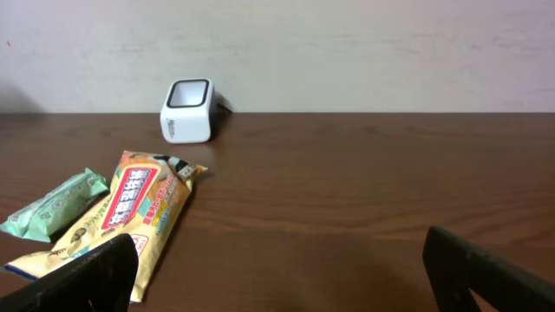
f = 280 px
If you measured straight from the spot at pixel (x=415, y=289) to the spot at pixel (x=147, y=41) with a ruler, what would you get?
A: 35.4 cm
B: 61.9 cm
B
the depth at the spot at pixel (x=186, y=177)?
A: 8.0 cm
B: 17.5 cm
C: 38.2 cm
C
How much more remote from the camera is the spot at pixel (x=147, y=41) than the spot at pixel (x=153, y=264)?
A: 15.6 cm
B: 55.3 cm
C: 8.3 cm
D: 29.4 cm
D
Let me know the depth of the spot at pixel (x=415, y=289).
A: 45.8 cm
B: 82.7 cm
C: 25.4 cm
C
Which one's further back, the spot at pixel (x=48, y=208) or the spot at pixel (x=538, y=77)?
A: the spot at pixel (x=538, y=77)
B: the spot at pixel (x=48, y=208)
A
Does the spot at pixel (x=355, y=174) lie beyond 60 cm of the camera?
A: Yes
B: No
B
